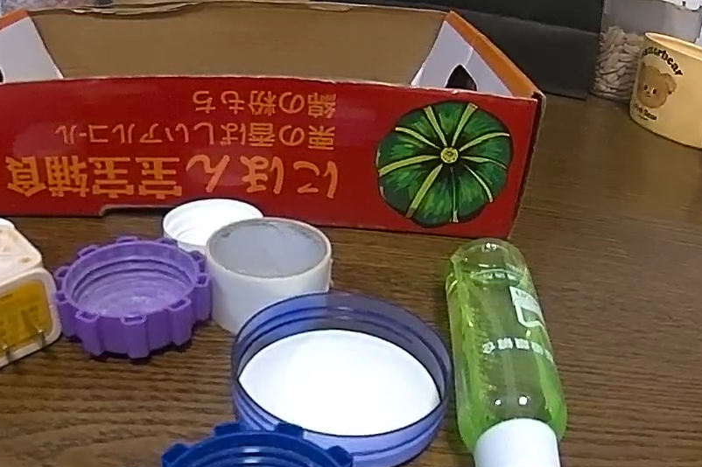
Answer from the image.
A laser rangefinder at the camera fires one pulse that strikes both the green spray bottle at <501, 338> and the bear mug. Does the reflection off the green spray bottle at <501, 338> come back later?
no
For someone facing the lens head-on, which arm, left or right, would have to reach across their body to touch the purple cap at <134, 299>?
left
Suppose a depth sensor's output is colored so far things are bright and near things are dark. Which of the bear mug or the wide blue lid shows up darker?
the wide blue lid
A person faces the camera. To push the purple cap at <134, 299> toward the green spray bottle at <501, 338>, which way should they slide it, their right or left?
left
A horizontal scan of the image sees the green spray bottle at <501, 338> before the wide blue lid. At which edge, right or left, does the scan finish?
left
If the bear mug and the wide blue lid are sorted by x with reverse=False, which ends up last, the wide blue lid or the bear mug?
the bear mug
